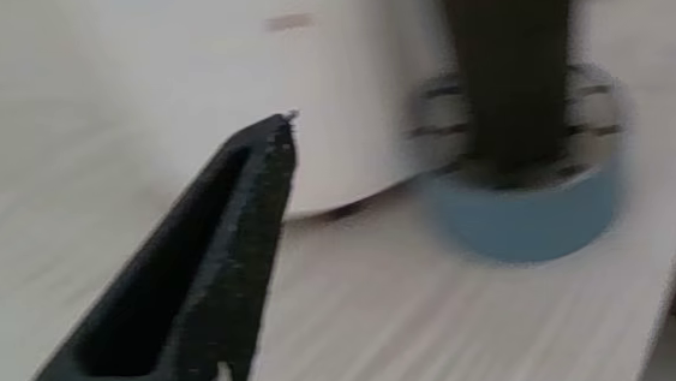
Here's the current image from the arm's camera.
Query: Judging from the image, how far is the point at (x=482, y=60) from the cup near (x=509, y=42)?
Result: 1.7 centimeters
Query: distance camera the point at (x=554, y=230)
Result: 38.9 centimeters
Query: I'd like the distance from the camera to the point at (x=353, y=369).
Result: 39.1 centimeters
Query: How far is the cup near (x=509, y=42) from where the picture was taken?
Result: 34.3 centimeters
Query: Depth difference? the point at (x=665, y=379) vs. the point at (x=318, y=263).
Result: 61.7 centimeters
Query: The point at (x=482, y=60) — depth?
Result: 35.5 centimeters
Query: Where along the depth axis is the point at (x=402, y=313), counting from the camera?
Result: 40.7 centimeters
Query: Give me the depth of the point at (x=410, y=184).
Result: 47.5 centimeters
